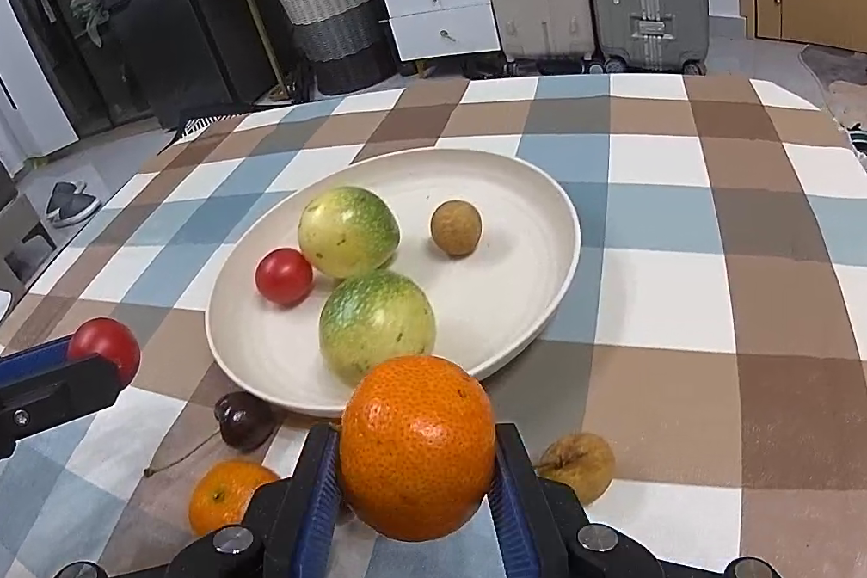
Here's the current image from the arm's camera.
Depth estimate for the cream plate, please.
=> 25.6 centimetres
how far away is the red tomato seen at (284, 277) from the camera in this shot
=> 27.4 centimetres
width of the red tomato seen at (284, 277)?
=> 3.1 centimetres
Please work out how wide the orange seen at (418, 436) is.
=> 3.2 centimetres
